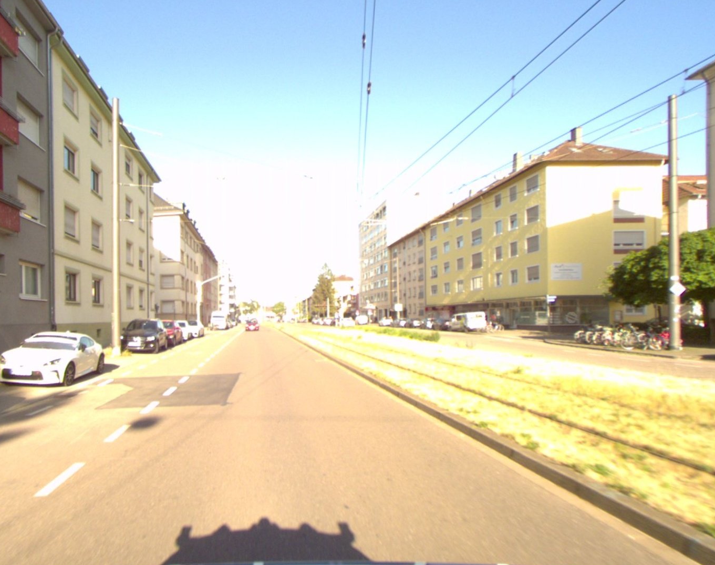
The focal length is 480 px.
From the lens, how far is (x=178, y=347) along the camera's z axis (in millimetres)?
26016

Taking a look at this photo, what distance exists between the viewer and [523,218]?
51.8m

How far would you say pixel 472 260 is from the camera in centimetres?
6258

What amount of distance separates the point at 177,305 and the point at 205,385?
1787 inches

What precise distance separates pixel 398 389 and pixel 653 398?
12.8ft

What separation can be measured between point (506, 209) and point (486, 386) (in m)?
47.7

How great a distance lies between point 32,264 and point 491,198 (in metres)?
49.6

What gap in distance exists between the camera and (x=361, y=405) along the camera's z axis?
8632 millimetres

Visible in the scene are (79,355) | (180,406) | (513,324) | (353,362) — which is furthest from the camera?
(513,324)

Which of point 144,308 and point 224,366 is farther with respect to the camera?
point 144,308

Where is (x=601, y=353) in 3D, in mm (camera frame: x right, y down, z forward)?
(9985, 3158, 22831)

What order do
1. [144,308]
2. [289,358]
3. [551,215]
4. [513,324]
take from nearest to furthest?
[289,358], [144,308], [551,215], [513,324]

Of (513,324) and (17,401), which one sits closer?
(17,401)

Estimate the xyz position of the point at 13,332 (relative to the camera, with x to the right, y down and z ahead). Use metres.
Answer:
(-12.30, 1.74, 14.90)

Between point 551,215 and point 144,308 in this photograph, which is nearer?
point 144,308

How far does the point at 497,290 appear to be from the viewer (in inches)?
2220

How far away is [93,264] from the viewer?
2360cm

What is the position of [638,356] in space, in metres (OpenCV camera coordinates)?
(10.85, 3.10, 21.81)

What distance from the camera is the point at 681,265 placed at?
25.5m

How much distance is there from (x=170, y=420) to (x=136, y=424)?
0.55m

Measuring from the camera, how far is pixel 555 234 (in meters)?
47.5

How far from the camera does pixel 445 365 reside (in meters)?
13.7

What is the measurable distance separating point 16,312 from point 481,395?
15.9 m
